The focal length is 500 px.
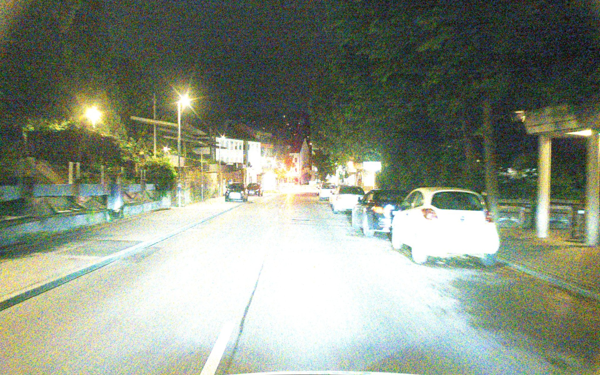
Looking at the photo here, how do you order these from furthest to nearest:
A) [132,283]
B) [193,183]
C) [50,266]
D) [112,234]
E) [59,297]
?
1. [193,183]
2. [112,234]
3. [50,266]
4. [132,283]
5. [59,297]

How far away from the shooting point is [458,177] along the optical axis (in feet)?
66.9

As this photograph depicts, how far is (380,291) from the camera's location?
7378 millimetres

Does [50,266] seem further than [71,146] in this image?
No

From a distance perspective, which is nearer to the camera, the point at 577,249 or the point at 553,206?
the point at 577,249

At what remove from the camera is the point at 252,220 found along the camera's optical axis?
21727mm

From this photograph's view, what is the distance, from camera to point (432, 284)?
803cm

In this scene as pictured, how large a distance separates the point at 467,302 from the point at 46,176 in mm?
17523

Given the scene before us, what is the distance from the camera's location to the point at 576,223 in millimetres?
13528

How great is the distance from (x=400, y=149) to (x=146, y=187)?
16.1 metres

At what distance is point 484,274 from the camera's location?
932 cm

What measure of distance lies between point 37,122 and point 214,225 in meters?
16.1

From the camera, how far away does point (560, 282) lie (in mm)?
8245

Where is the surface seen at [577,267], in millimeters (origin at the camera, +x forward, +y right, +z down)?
(9223, 4981, 1443)

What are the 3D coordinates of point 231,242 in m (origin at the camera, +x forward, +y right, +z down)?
(13.64, -1.99, 1.50)

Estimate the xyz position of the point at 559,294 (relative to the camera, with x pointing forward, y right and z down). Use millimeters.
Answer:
(7534, 3796, 1563)

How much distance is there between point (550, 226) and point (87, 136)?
23.2 meters

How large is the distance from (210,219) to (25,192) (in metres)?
10.2

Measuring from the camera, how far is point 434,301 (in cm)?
686

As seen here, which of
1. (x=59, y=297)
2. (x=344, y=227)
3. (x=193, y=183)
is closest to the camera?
(x=59, y=297)

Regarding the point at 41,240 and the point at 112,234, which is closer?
the point at 41,240

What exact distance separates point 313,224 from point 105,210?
767 centimetres

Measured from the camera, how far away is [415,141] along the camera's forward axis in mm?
25951
